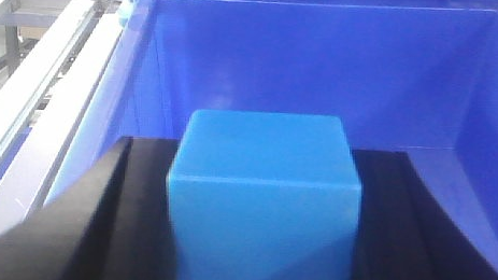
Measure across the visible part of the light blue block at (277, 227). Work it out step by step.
Actual span ≈ 3.2 cm
Endpoints: (170, 220), (355, 233)
Span in pixels = √((355 - 170)² + (233 - 220)²) = 185 px
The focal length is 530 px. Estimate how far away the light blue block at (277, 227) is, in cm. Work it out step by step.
Depth = focal length · actual span / span in pixels = 530 · 3.2 / 185 = 9.2 cm
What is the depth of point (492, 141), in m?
0.48
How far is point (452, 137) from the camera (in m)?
0.55
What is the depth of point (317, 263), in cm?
9.5
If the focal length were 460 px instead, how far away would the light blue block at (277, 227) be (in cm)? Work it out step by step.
Depth = focal length · actual span / span in pixels = 460 · 3.2 / 185 = 8.0 cm
